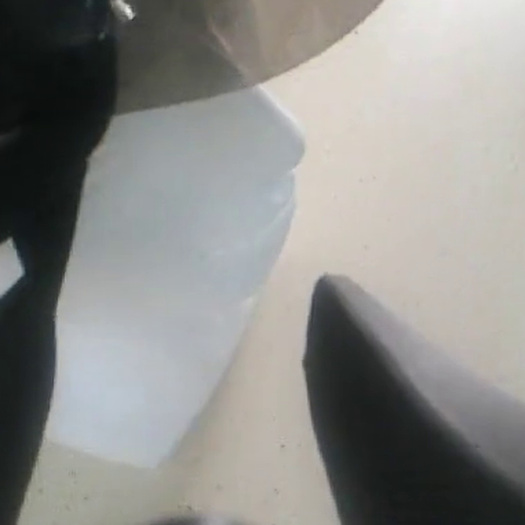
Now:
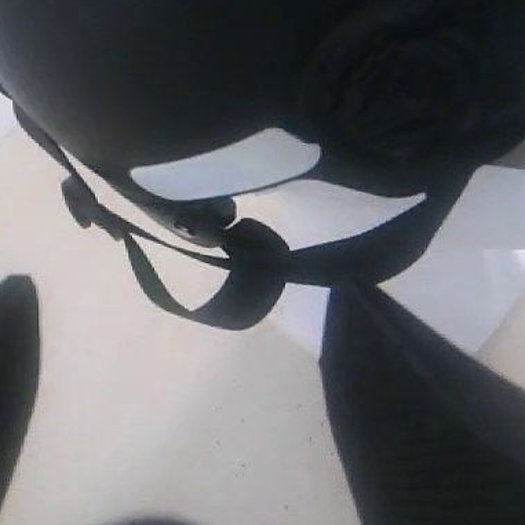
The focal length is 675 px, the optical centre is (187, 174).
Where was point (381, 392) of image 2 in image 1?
on the gripper
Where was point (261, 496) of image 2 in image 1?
out of view
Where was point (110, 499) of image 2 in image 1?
out of view
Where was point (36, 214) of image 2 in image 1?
out of view
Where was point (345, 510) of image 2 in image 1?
out of view
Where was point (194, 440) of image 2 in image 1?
out of view
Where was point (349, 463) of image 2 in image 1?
on the gripper
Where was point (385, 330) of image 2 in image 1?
on the gripper
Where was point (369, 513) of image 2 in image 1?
on the gripper
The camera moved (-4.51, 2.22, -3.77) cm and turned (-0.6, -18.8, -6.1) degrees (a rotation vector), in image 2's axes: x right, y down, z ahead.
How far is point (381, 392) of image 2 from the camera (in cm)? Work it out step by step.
Same point in image 1: it moves with the camera, so can't triangulate
Depth ≈ 9.3 cm
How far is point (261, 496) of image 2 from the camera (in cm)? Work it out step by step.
Same point in image 1: out of view, so can't triangulate
Depth ≈ 40.4 cm
